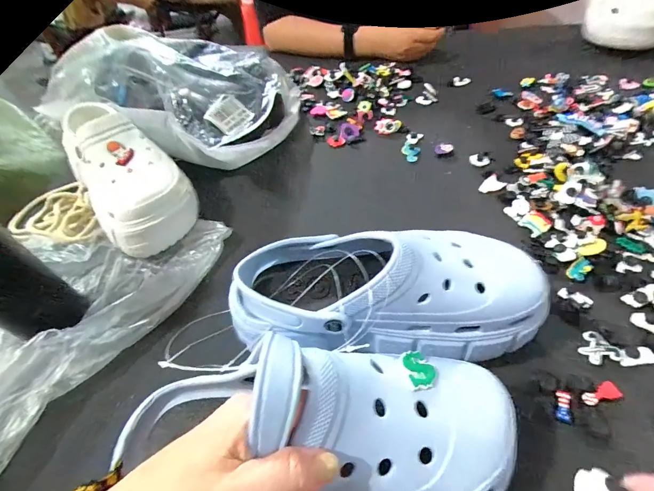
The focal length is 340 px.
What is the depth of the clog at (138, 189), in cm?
42.1
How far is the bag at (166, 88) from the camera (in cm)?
50.8
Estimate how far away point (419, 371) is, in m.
0.218
